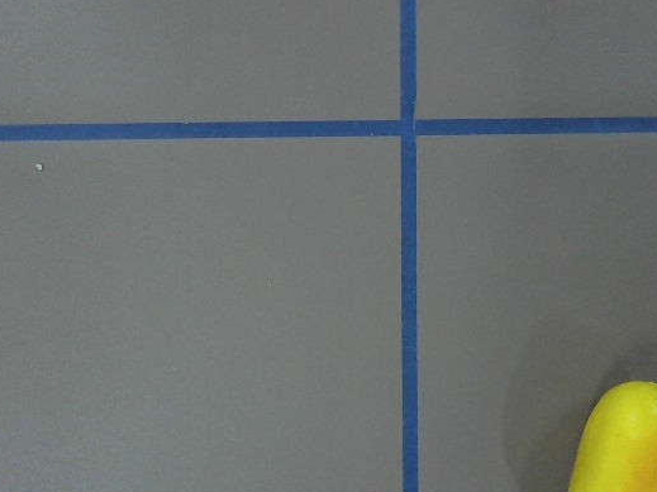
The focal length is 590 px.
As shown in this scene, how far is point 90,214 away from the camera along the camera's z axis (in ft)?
1.210

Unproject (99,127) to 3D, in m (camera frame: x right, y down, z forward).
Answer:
(-0.143, -0.074, 0.367)

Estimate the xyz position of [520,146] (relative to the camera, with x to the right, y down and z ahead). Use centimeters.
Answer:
(12.0, -6.2, 36.8)

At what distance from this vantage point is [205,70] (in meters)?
0.365

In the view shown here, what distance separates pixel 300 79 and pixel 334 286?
131 millimetres

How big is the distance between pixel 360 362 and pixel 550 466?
0.461ft

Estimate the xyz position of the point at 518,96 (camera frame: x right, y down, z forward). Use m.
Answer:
(0.118, -0.093, 0.367)

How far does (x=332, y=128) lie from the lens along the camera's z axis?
1.206 ft

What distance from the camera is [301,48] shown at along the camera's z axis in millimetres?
365

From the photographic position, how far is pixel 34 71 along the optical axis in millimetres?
365

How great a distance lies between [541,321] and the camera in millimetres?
373

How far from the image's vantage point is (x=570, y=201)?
1.213ft

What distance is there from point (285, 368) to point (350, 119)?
163 mm

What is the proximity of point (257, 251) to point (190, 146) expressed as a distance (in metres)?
0.078

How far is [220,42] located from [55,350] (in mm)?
221

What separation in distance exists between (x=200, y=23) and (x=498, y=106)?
19.1 cm

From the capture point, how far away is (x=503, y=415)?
1.232 ft

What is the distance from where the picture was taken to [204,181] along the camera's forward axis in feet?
1.208
